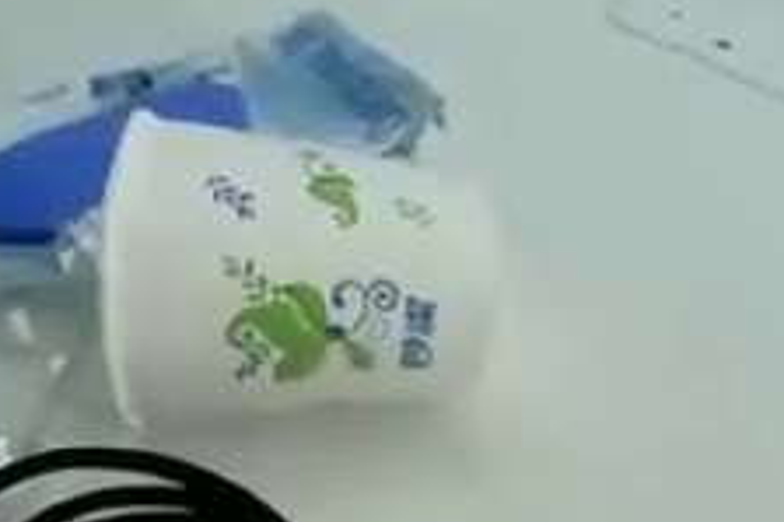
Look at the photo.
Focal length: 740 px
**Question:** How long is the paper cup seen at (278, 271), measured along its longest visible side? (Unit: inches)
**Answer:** 3.2 inches

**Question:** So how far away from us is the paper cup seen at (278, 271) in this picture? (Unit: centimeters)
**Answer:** 14.5 centimeters

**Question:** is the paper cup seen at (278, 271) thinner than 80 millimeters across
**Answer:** yes

